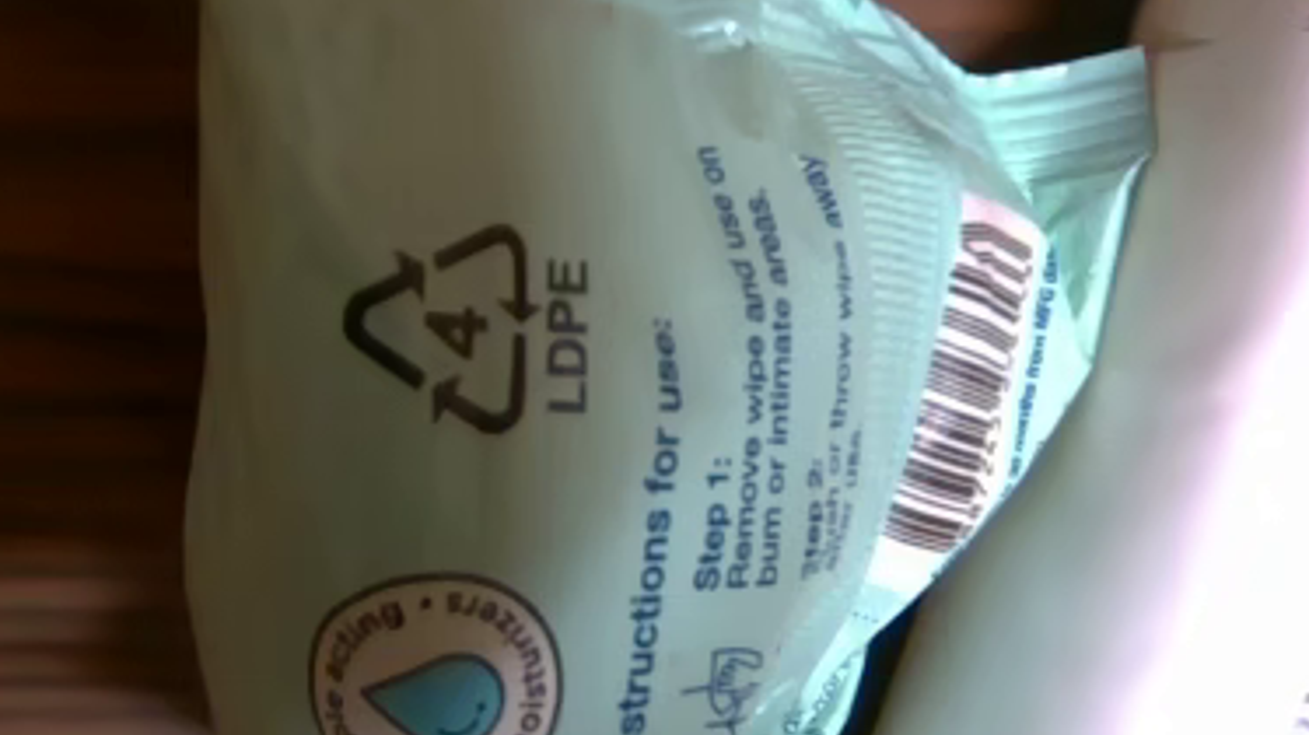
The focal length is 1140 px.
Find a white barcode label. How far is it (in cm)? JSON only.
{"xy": [964, 432], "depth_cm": 9.9}
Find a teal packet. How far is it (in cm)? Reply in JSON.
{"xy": [659, 260], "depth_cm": 6.7}
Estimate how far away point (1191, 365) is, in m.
0.108
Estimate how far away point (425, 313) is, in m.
0.063
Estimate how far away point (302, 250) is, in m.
0.065
